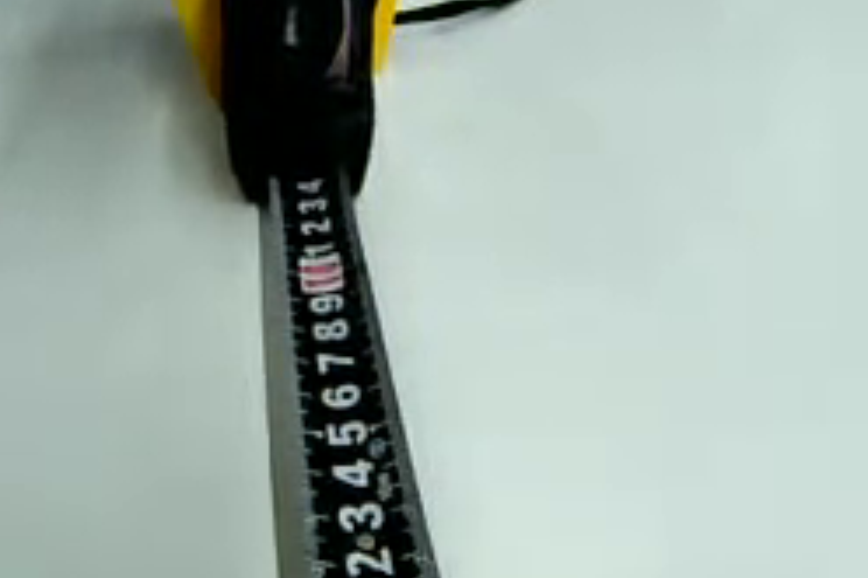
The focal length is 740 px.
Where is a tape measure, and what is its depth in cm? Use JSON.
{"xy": [348, 488], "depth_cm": 13.8}
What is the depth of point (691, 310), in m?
0.197
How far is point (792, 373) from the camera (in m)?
0.180
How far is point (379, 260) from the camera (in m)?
0.207
